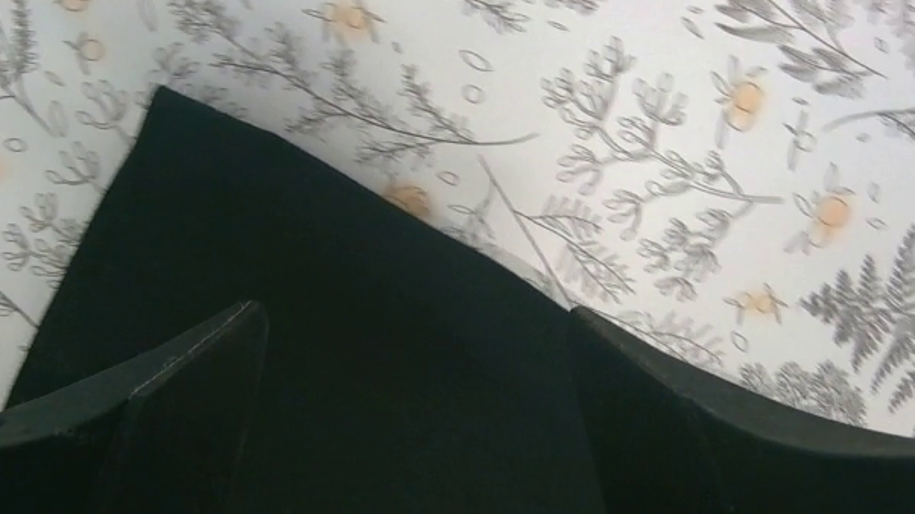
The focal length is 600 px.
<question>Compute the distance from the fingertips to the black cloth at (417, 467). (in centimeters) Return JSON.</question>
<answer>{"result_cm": 9.9}</answer>
